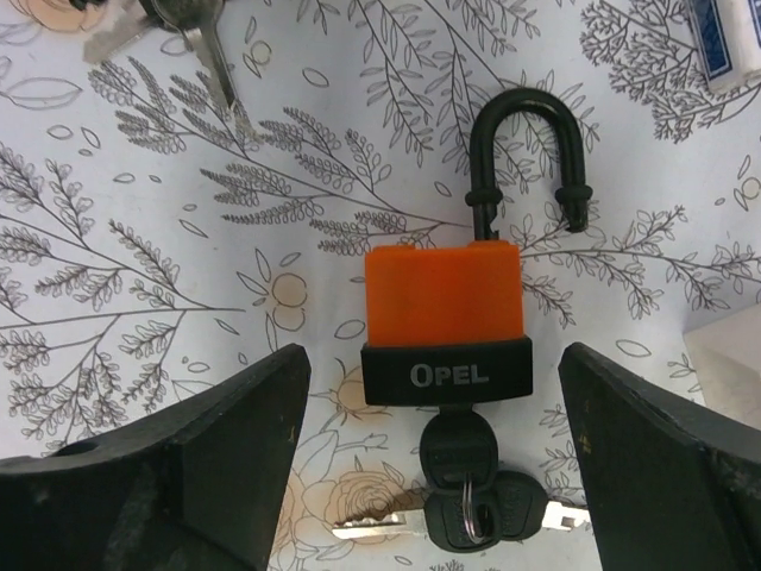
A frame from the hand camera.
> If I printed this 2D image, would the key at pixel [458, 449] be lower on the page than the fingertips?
yes
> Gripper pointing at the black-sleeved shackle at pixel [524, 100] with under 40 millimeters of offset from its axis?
no
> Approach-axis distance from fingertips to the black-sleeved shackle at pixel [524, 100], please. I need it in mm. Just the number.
50
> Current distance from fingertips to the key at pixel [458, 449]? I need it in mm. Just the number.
28
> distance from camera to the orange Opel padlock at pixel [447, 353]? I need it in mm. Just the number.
134
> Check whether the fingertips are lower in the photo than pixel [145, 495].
no
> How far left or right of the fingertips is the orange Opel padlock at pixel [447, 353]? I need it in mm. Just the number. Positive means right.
4
